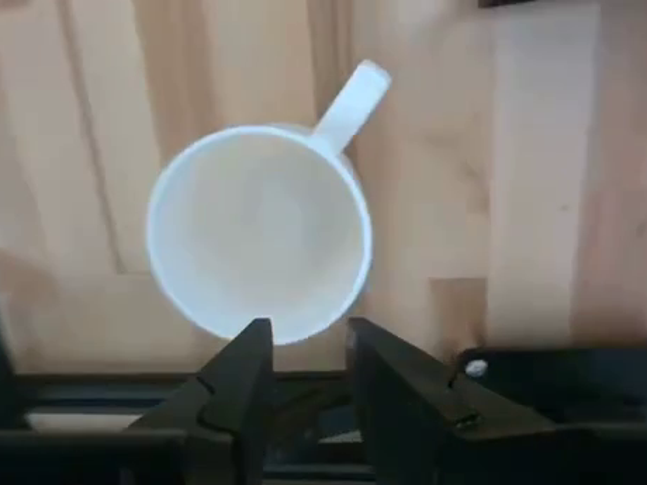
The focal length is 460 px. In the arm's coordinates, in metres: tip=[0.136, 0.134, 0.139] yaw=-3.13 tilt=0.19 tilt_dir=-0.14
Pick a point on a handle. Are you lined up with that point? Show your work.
Handle: pixel (362, 93)
Spot straight below the gripper: (336, 207)
Gap right in the image: about 0.010 m
Gap up in the image: about 0.056 m
Image right, in the arm's axes = (cos(yaw), sin(yaw)) = (cos(-3.13), sin(-3.13)) = (-1.000, -0.012)
Image up, in the arm's axes = (-sin(yaw), cos(yaw)) = (0.012, -1.000)
Move = gap right * image right + gap up * image up = 0.010 * (-1.000, -0.012) + 0.056 * (0.012, -1.000) = (-0.009, -0.056) m
Target = tip + move = (0.136, 0.134) + (-0.009, -0.056) = (0.127, 0.078) m
Length of the move = sqrt((-0.009)^2 + (-0.056)^2) = 0.057 m
Lined up (within 0.02 m)? 0.057 >= 0.02, so no
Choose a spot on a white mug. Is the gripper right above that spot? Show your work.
White mug: pixel (296, 239)
Spot straight below the gripper: (336, 207)
Gap right in the image: about -0.020 m
Gap up in the image: about -0.019 m
Image right, in the arm's axes = (cos(yaw), sin(yaw)) = (cos(-3.13), sin(-3.13)) = (-1.000, -0.012)
Image up, in the arm's axes = (-sin(yaw), cos(yaw)) = (0.012, -1.000)
Move = gap right * image right + gap up * image up = -0.020 * (-1.000, -0.012) + (-0.019) * (0.012, -1.000) = (0.020, 0.019) m
Target = tip + move = (0.136, 0.134) + (0.020, 0.019) = (0.156, 0.153) m
Length of the move = sqrt(0.020^2 + 0.019^2) = 0.028 m
Lined up (within 0.02 m)? 0.028 >= 0.02, so no
